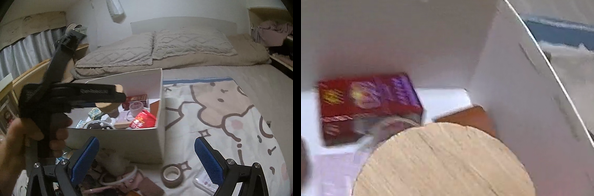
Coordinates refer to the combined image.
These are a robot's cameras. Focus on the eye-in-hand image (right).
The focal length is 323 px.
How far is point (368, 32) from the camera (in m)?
0.252
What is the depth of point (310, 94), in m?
0.280
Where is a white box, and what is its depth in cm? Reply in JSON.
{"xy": [319, 16], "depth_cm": 22.7}
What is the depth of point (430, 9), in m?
0.248
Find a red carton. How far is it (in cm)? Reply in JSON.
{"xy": [369, 105], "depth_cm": 25.8}
